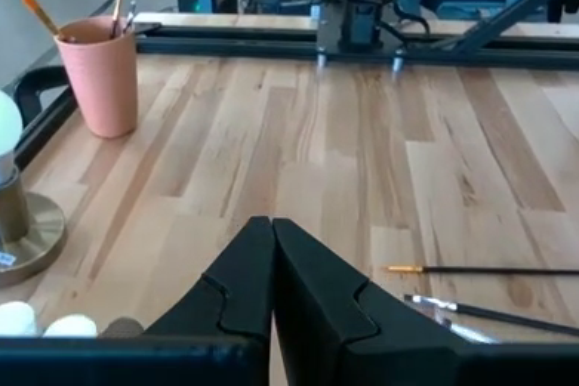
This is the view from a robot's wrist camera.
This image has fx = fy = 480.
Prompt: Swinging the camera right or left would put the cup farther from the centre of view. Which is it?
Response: right

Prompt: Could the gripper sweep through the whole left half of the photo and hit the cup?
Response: yes

